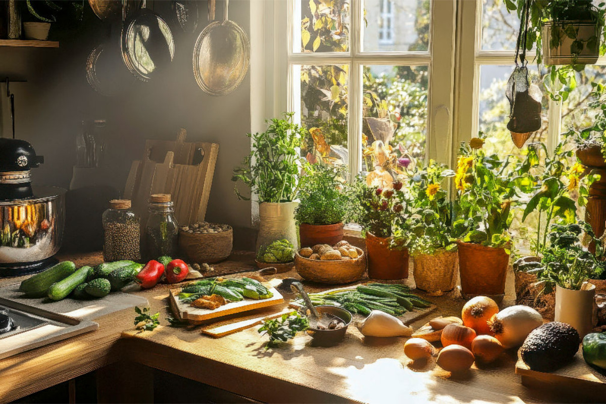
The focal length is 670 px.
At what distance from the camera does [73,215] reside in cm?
248

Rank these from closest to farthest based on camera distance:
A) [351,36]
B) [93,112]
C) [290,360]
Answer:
[290,360] < [351,36] < [93,112]

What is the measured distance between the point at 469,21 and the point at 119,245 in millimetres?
1342

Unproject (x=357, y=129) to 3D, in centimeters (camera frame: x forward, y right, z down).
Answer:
(234, 19, -25)

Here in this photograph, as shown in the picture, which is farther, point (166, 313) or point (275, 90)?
point (275, 90)

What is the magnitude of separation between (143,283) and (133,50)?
90 cm

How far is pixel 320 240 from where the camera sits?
217 centimetres

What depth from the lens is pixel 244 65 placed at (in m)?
2.40

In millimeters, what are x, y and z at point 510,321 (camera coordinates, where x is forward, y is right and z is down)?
(1495, 465, 268)

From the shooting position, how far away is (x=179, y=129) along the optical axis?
105 inches

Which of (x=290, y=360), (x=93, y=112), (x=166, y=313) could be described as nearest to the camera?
(x=290, y=360)

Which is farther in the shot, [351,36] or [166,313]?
[351,36]

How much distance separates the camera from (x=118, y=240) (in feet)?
7.34

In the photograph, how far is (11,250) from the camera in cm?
209

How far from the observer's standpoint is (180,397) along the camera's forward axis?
235cm

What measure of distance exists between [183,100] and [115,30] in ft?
1.34

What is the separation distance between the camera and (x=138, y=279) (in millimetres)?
2002

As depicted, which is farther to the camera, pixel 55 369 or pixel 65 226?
pixel 65 226

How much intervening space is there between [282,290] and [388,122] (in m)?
0.69

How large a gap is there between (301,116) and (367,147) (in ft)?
1.03

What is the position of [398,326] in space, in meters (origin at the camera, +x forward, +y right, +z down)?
(1.61, 0.23, 0.30)

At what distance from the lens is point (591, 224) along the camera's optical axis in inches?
68.8

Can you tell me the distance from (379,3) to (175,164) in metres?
0.95
